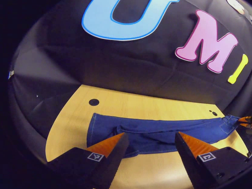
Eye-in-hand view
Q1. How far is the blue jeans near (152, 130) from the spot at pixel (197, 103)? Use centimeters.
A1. Around 50.3 centimeters

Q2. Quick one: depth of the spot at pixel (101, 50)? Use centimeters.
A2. Around 34.6 centimeters

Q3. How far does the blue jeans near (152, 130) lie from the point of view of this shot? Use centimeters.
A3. Around 36.7 centimeters

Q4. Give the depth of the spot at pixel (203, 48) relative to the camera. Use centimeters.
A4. Around 27.4 centimeters

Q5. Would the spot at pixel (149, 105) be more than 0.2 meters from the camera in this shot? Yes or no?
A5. Yes

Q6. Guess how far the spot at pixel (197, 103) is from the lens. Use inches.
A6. Around 23.4 inches

